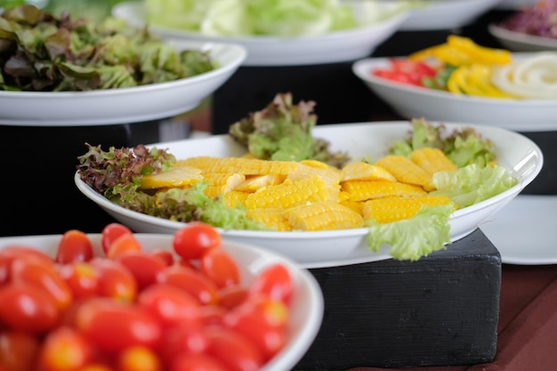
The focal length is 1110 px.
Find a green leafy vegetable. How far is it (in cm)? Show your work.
Position in the image: (285, 133)
Edge pixels: (233, 124), (349, 157)
Apparent size = √((349 - 233)² + (157 - 124)²) = 121 px
Actual size ≈ 10.5 cm
Distance from the camera = focal length · actual size / apparent size = 1110 · 10.5 / 121 = 96.3 cm
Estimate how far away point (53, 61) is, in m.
0.944
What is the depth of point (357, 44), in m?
1.256
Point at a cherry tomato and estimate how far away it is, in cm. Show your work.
Position in the image: (117, 325)
Edge pixels: (76, 314), (160, 335)
Apparent size = √((160 - 76)² + (335 - 314)²) = 87 px
Actual size ≈ 4.5 cm
Distance from the camera = focal length · actual size / apparent size = 1110 · 4.5 / 87 = 57.4 cm
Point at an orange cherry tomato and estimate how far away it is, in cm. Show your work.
Position in the image: (43, 280)
Edge pixels: (13, 261), (71, 299)
Apparent size = √((71 - 13)² + (299 - 261)²) = 69 px
Actual size ≈ 3.7 cm
Distance from the camera = focal length · actual size / apparent size = 1110 · 3.7 / 69 = 59.5 cm
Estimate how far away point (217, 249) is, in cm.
65.8
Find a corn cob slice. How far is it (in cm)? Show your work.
Position in the image: (399, 206)
Edge pixels: (363, 213), (450, 199)
Apparent size = √((450 - 363)² + (213 - 199)²) = 88 px
Actual size ≈ 6.5 cm
Distance from the camera = focal length · actual size / apparent size = 1110 · 6.5 / 88 = 82.0 cm
